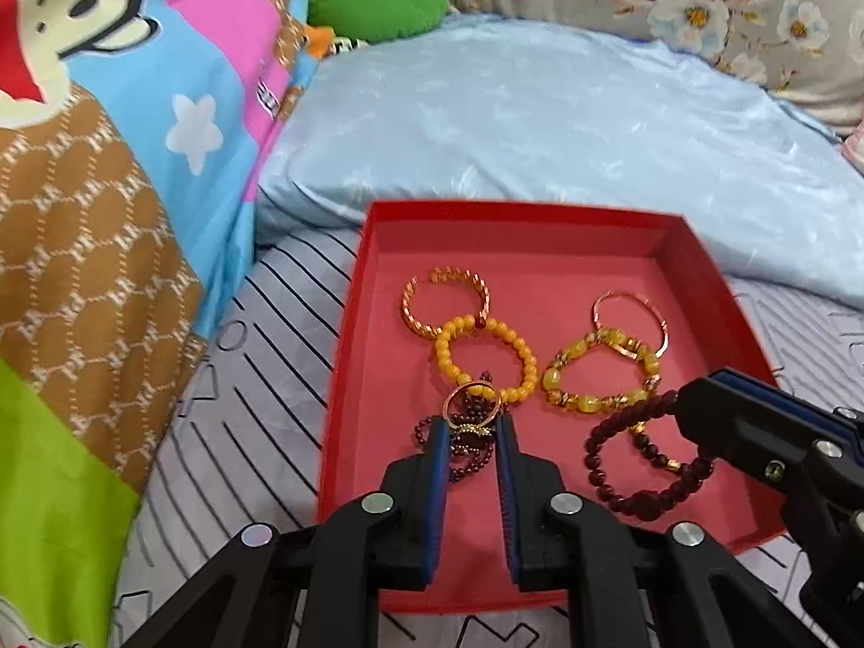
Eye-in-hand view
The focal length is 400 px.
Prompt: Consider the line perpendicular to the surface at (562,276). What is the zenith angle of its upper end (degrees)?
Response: 2°

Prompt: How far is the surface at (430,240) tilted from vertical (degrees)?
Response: 8°

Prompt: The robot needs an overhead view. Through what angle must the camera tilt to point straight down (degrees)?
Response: 39°

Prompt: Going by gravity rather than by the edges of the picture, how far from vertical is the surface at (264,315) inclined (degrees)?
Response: 90°

